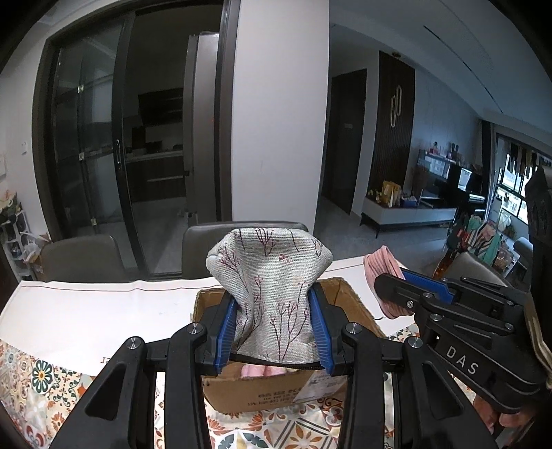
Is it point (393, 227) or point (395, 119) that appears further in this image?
point (393, 227)

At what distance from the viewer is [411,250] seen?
2.073 m

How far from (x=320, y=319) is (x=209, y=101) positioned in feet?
4.468

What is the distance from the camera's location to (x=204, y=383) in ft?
0.547

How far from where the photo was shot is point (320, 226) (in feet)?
8.158

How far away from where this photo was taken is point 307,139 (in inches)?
47.51

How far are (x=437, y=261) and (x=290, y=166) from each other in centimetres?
202.0

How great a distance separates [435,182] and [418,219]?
0.931 meters

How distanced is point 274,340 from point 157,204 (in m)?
3.245

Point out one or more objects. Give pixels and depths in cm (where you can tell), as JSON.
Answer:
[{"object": "open cardboard box", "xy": [348, 301], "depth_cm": 30.3}, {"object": "white runner", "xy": [104, 311], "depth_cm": 37.2}, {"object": "band", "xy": [379, 262]}]

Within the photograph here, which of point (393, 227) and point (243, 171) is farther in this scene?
point (393, 227)

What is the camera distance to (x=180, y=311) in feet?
1.377

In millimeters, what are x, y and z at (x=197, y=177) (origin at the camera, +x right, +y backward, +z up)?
(-523, -1354, 394)

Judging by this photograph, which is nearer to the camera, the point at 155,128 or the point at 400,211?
the point at 400,211

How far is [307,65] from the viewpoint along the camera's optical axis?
96.3cm

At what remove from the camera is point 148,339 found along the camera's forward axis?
340 millimetres

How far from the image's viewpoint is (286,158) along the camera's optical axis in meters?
1.236

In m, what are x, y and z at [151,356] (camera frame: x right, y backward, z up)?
(-0.047, -0.063, -0.047)
